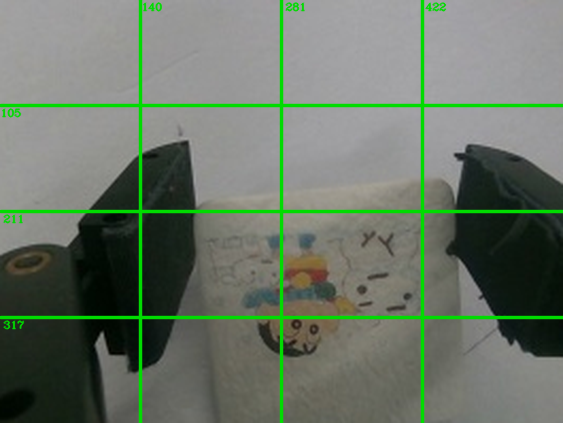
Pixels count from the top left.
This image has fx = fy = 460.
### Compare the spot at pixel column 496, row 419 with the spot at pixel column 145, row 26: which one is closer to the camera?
spot at pixel column 496, row 419

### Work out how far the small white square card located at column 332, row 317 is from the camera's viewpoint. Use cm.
9.4

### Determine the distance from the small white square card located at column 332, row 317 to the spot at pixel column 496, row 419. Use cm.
5.4

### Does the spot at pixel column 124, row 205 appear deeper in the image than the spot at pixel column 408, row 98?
No.

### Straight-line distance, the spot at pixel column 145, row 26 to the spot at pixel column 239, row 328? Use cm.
9.7

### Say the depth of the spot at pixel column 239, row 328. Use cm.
9.4

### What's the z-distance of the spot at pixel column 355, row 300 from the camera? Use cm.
9.5

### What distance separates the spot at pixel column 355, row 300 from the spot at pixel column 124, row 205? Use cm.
4.9

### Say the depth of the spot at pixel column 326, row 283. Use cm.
9.5

